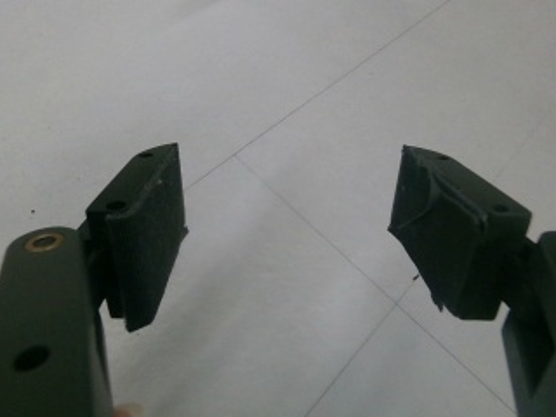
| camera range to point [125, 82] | 18 cm |
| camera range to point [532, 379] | 7 cm |
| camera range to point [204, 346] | 13 cm |
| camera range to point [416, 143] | 19 cm |
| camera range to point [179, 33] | 20 cm |
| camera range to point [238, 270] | 14 cm |
